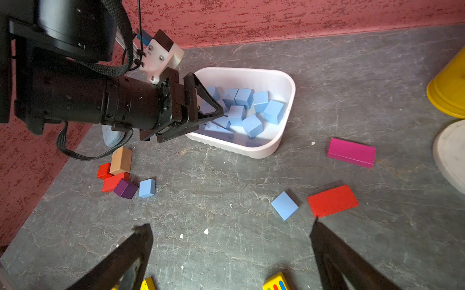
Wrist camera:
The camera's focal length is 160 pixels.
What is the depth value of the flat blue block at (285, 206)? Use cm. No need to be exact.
25 cm.
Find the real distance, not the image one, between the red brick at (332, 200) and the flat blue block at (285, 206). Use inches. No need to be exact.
3 in
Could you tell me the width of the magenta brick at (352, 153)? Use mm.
33 mm, roughly.
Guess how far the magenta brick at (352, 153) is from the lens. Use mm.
Somewhere near 257 mm.
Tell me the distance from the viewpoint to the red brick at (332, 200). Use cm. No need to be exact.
About 24 cm.
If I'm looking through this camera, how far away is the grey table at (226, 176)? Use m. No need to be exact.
The depth is 0.32 m.
